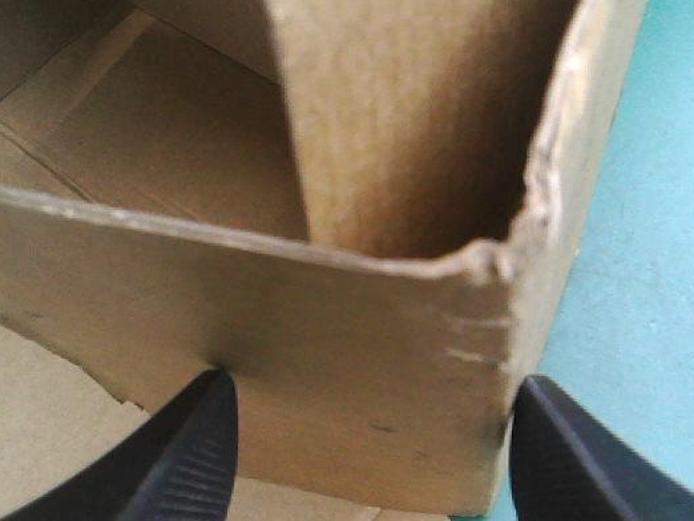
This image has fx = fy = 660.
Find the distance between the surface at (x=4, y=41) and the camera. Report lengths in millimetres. 326 mm, roughly.
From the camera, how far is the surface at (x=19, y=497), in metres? 0.232 m.
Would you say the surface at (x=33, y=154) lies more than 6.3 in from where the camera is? yes
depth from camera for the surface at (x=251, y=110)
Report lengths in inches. About 12.3 in.
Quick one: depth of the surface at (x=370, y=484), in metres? 0.182 m, roughly.
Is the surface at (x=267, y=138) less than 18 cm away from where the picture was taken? no
